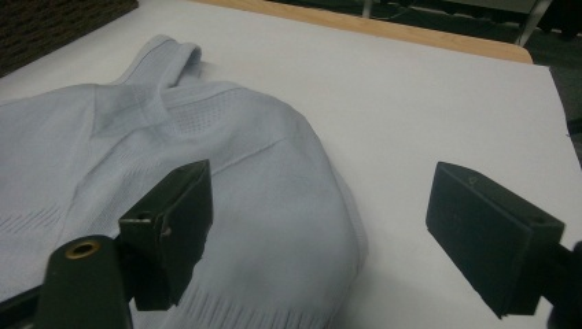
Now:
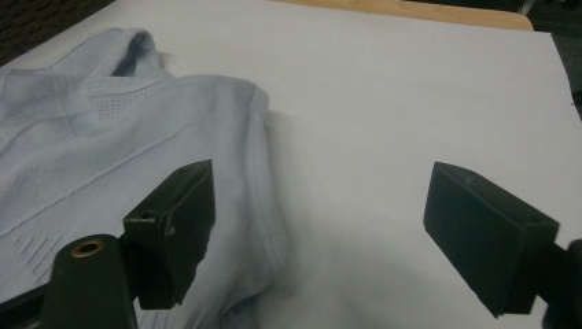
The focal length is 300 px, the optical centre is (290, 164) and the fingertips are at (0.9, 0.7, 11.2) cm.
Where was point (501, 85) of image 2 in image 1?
[503, 113]
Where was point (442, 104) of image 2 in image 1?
[449, 127]
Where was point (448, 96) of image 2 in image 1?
[454, 119]
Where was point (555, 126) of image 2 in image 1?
[552, 154]
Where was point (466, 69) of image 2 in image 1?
[470, 95]
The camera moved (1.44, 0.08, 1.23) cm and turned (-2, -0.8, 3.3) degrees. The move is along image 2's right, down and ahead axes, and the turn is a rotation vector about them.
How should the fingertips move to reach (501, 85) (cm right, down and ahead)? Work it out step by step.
Same point in image 1: (503, 113)
Lens distortion: small
Without the rotation = (503, 113) rotated by (2, 0.8, -3.3) degrees = (507, 89)
Disparity in x = 507 - 501 = 6 px, too small to triangulate
Estimated depth ≈ 26.8 cm
Right of the camera ≈ 19.1 cm
Down from the camera ≈ -7.1 cm
Offset = (right, down, depth) - fingertips = (19.1, -7.1, 26.8) - (0.9, 0.7, 11.2) = (18.2, -7.8, 15.6) cm
Between the fingers? no
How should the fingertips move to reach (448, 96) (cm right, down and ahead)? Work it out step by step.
Same point in image 1: (454, 119)
Lens distortion: small
Without the rotation = (454, 119) rotated by (2, 0.8, -3.3) degrees = (457, 98)
Disparity in x = 457 - 448 = 9 px, too small to triangulate
Estimated depth ≈ 26.2 cm
Right of the camera = (x - centre x) × depth / focal length = (448 - 290) × 26.2 / 300 = 13.8 cm
Down from the camera = (y - centre y) × depth / focal length = (96 - 164) × 26.2 / 300 = -5.9 cm
Offset = (right, down, depth) - fingertips = (13.8, -5.9, 26.2) - (0.9, 0.7, 11.2) = (12.9, -6.6, 15.0) cm
Between the fingers? no
